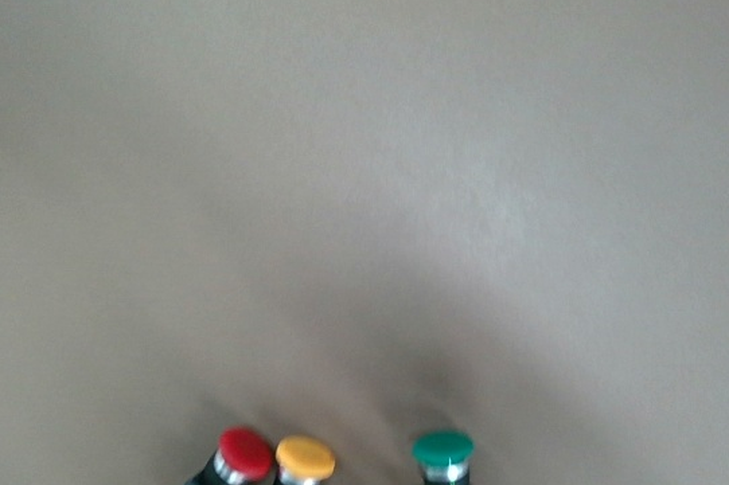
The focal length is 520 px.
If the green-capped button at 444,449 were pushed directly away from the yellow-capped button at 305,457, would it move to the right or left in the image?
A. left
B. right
B. right
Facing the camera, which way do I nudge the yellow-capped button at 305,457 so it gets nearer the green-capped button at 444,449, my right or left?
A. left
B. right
A. left
